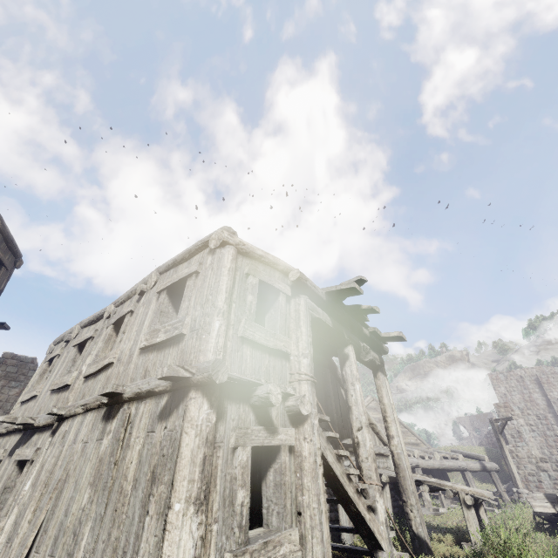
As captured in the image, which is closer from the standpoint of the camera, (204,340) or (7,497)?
(204,340)

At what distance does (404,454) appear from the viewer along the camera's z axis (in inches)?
297

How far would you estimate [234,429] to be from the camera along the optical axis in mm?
3662

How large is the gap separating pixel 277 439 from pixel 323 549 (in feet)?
4.85

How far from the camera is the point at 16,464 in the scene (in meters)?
6.16

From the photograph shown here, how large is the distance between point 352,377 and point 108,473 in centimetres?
524

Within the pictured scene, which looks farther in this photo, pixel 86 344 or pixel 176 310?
pixel 86 344

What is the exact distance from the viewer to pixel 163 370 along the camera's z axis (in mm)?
3443

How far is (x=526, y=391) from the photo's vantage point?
3556 cm

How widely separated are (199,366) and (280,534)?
240cm

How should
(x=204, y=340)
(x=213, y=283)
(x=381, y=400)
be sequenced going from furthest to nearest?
(x=381, y=400) → (x=213, y=283) → (x=204, y=340)

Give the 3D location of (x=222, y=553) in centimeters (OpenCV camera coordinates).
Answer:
(-60, 292, 297)

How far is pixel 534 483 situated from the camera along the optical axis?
18.5m

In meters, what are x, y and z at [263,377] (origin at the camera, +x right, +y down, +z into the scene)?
(-0.25, 1.63, 4.64)

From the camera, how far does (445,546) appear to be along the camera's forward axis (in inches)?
292

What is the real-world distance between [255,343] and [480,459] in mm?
22866

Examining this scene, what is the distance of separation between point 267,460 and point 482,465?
21.3m

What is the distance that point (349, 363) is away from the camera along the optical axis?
718 centimetres

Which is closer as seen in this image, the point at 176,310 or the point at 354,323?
the point at 176,310

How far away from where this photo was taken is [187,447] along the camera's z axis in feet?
10.3

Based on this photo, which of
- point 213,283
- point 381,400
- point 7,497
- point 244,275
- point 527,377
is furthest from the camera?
point 527,377

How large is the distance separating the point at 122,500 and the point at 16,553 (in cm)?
244

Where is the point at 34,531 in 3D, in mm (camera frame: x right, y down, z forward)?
(-3588, 3704, 4094)
